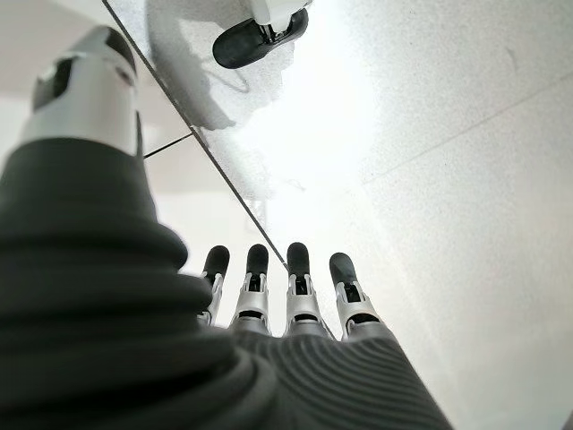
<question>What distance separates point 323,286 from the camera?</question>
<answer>28.4in</answer>
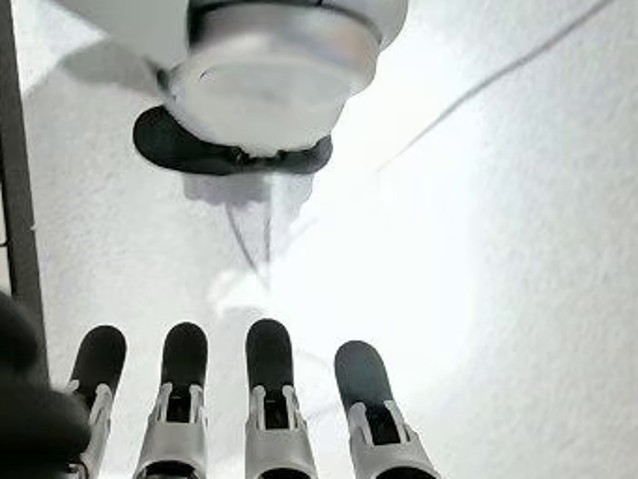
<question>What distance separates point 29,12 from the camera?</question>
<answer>21.0in</answer>
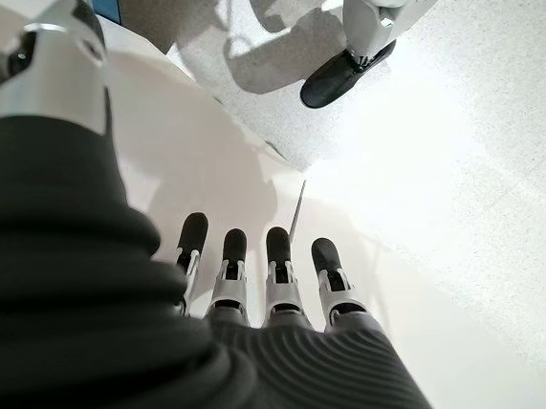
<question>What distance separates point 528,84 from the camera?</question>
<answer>21.5in</answer>
